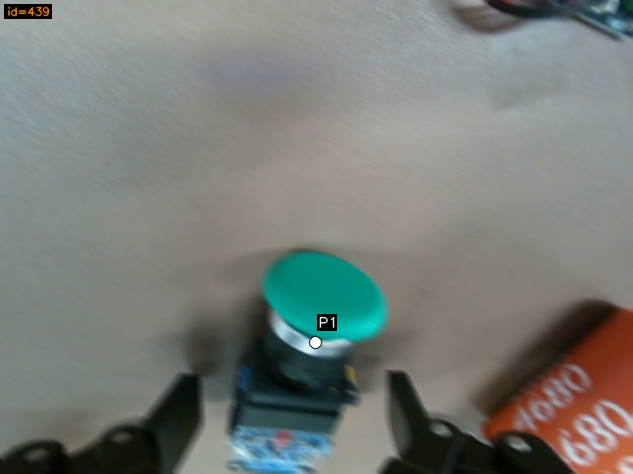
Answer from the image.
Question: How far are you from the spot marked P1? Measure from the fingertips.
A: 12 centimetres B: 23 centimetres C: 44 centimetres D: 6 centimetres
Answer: D

